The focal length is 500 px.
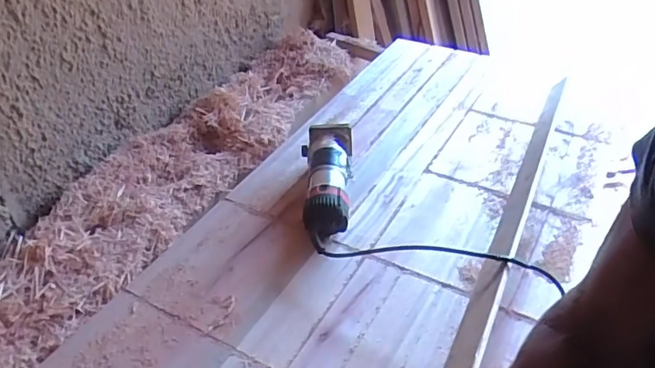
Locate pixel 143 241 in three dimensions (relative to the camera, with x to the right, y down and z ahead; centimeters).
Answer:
(-32.9, 10.4, 90.4)

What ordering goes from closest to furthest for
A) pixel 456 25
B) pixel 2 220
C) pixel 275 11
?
pixel 2 220, pixel 275 11, pixel 456 25

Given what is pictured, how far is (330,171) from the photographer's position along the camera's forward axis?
0.88m

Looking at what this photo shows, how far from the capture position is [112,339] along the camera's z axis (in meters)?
0.72

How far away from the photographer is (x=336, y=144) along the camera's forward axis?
0.92 m

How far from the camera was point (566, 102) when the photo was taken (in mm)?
1078

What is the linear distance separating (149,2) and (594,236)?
937 mm

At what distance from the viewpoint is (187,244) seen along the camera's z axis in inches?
33.84

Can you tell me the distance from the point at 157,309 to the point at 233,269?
4.92 inches

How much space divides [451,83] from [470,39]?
2.533 feet

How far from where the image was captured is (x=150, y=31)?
105.4 centimetres

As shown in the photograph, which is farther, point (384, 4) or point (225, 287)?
point (384, 4)

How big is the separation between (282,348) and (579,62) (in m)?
0.99

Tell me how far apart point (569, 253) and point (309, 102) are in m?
0.74

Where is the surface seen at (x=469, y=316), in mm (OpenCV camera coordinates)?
(179, 167, 636)

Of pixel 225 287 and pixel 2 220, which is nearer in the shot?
pixel 225 287

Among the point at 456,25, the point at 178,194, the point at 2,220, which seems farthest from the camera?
the point at 456,25

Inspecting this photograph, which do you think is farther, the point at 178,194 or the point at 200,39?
the point at 200,39

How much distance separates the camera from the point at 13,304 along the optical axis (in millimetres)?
780

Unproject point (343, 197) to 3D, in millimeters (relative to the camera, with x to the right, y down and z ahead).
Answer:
(26, 23, 836)

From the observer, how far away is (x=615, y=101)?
1.09 metres

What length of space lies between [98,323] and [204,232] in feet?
0.71

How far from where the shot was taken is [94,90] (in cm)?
96.7
